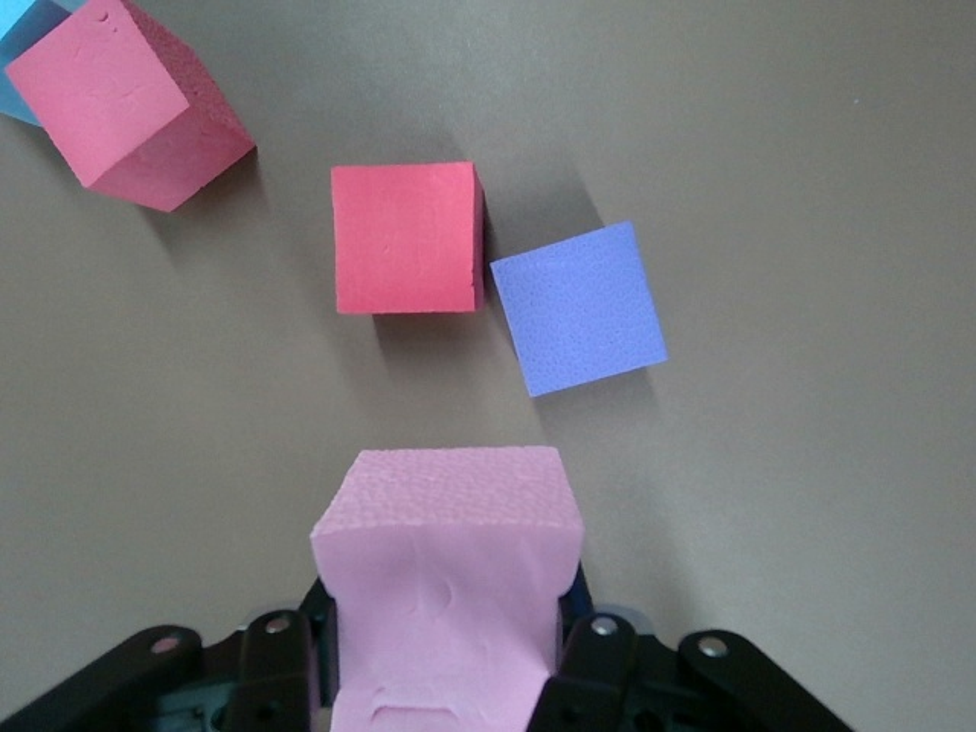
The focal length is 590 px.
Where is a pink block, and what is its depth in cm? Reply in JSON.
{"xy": [119, 92], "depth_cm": 24.7}
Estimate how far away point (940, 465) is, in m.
0.31
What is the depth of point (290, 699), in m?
0.09
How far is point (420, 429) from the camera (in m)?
0.32
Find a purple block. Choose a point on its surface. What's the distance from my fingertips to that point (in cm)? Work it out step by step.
Where the fingertips would meet: pixel (455, 596), depth: about 16.4 cm
Purple block: pixel (577, 304), depth: about 24.8 cm
Forward = object depth - fingertip depth = 24.8 - 16.4 = 8.4 cm
Right of the fingertips: about 4.6 cm
Down from the fingertips: about -9.1 cm
Distance = sqrt(forward^2 + right^2 + down^2) = sqrt(8.4^2 + 4.6^2 + (-9.1)^2) = 13.2 cm
